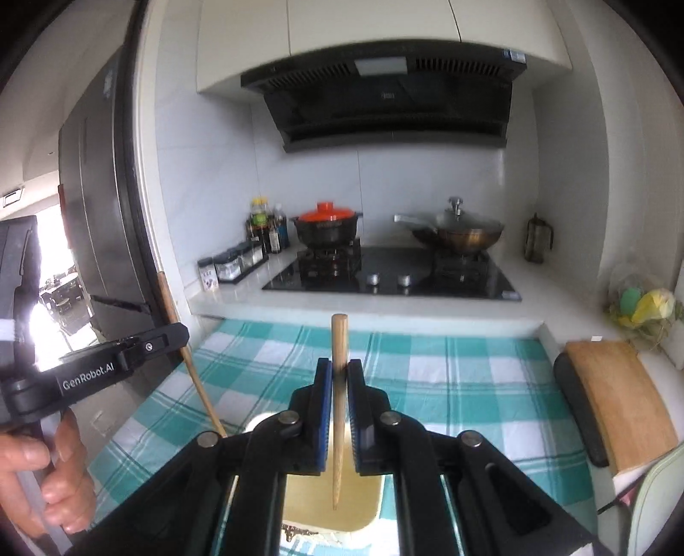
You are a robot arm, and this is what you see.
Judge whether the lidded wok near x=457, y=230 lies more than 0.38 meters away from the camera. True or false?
true
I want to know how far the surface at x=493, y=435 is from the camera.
Maybe 32.9 centimeters.
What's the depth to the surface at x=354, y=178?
102.8 centimeters or so.
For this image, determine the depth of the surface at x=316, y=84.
The camera is 68.9 centimeters from the surface at x=316, y=84.
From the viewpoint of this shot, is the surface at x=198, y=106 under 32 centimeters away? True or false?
false
